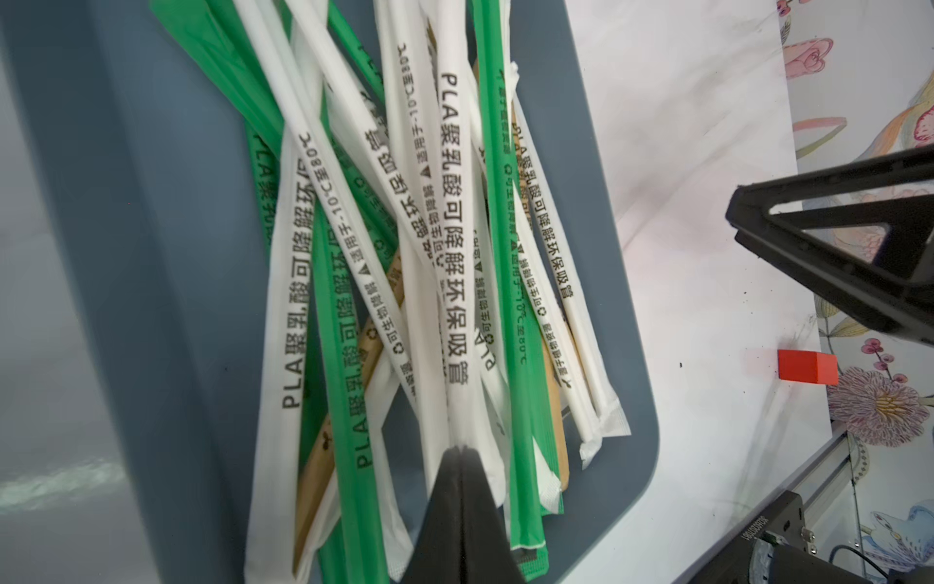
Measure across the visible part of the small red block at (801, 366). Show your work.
Actual size: about 6.0 cm
Edges: (777, 364), (837, 370)
Size in the image = sqrt((837 - 777)^2 + (370 - 364)^2) = 60 px
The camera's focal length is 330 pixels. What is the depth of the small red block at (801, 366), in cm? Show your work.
Depth = focal length * actual size / size in the image = 330 * 6.0 / 60 = 33.0 cm
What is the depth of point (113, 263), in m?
0.085
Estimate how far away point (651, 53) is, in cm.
27.0
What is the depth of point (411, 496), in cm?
14.1
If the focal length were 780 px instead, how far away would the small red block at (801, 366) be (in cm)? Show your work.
Depth = focal length * actual size / size in the image = 780 * 6.0 / 60 = 78.0 cm
